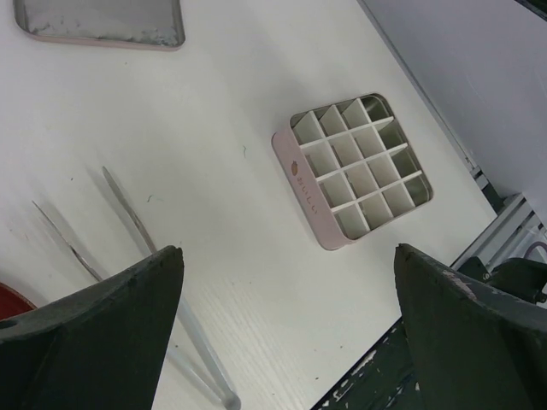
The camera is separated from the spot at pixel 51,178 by forty centimetres.
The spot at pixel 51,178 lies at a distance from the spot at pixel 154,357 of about thirty-five centimetres.
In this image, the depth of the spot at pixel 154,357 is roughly twelve centimetres.
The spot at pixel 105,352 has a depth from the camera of nine centimetres.
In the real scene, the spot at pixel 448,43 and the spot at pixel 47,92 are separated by sixty-five centimetres, point to point.
